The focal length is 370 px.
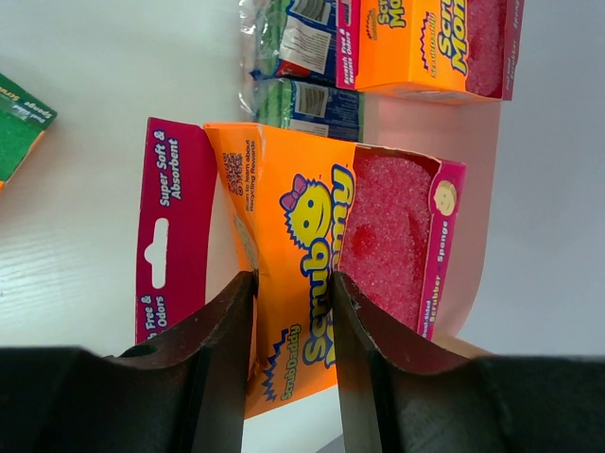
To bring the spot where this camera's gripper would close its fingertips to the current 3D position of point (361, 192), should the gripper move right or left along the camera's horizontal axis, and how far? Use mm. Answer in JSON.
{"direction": "right", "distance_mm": 29}

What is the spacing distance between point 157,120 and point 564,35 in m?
0.546

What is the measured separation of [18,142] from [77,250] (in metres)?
0.107

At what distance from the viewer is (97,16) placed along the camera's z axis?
30.3 centimetres

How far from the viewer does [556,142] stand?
0.486m

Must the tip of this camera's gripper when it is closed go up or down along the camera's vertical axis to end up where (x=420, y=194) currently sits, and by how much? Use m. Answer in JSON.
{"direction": "up", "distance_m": 0.037}

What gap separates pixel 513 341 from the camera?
22.57 inches

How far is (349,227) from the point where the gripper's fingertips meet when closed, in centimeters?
3.2

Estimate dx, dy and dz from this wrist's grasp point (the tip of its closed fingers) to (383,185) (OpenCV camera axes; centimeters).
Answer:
(3.9, -4.0, 1.3)

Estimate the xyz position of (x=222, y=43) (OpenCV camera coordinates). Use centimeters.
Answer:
(-8.1, -18.8, 37.2)

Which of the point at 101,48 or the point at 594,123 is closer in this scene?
the point at 101,48

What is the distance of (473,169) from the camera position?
1.098 ft

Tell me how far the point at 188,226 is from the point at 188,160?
26mm

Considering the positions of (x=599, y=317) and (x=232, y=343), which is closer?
(x=232, y=343)

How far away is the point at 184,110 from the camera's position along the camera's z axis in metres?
0.360

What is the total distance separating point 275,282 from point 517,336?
582 mm

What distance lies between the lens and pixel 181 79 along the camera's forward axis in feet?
1.159

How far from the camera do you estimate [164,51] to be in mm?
340

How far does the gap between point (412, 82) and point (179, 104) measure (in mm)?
237

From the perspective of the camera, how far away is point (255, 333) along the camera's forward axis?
12.7 centimetres

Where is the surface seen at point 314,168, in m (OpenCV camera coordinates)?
(0.004, -0.021, 0.124)

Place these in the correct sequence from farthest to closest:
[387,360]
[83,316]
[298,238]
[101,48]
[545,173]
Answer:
[545,173]
[83,316]
[101,48]
[298,238]
[387,360]

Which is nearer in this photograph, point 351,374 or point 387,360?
point 387,360

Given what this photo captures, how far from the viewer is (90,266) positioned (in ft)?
1.089

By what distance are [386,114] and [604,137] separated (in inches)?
14.25

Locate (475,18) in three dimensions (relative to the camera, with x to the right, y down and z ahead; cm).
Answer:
(11.3, -13.7, 23.8)

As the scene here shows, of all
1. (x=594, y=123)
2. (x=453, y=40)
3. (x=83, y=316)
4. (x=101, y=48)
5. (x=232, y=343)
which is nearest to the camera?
(x=232, y=343)
